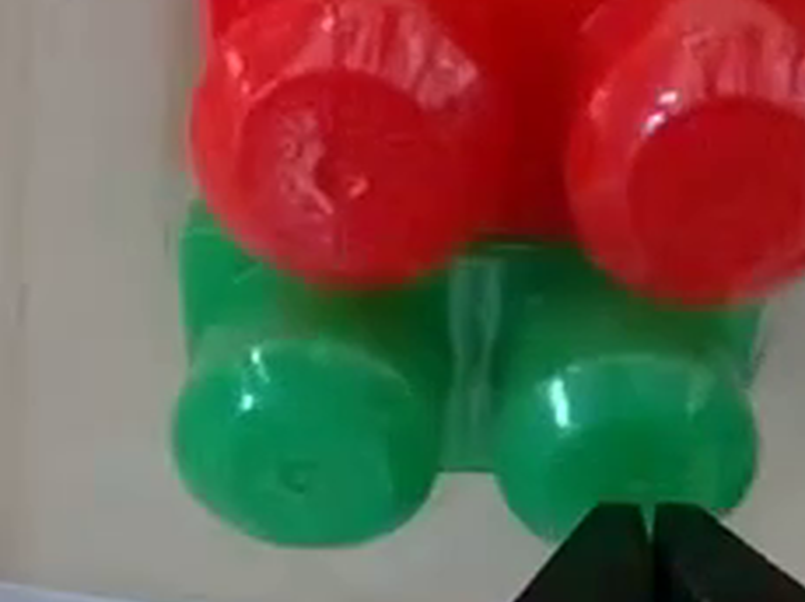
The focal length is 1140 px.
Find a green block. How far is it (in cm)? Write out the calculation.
Location: (509, 369)
Opposite edges: (191, 370), (754, 430)
Size in pixels = √((754 - 191)² + (430 - 370)²) = 566 px
Physical size ≈ 5.5 cm
Depth = focal length · physical size / size in pixels = 1140 · 5.5 / 566 = 11.1 cm
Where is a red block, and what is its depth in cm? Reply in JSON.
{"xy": [523, 61], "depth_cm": 10.3}
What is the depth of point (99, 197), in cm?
13.6
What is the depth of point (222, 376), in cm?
10.6
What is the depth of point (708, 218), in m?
0.097
